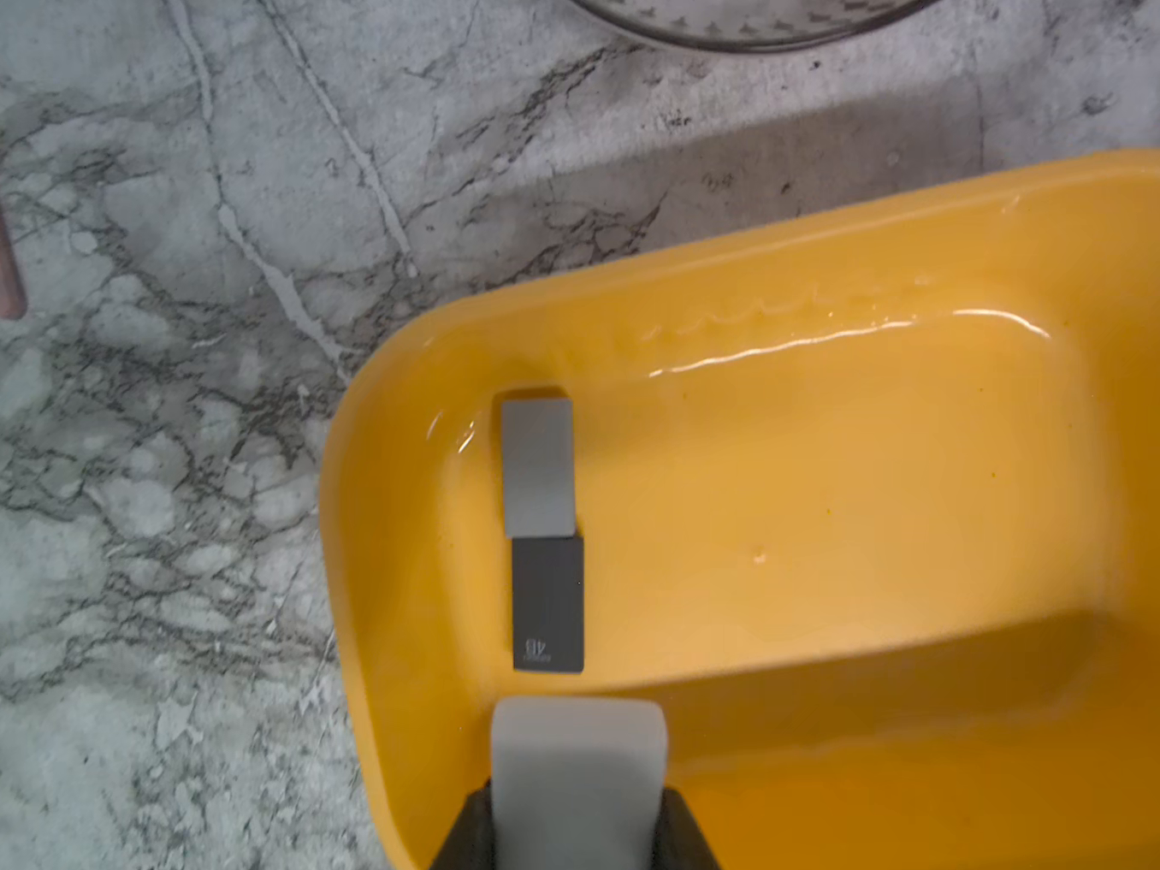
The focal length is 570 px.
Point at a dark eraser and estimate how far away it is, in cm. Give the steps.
Location: (548, 560)
Endpoints: (547, 538), (548, 672)
Size in pixels = sqrt((548 - 547)^2 + (672 - 538)^2) = 134 px
Real size: about 4.3 cm
Distance = focal length * real size / size in pixels = 570 * 4.3 / 134 = 18.3 cm
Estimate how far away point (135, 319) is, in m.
0.22
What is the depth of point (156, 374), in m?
0.22
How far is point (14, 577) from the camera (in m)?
0.23
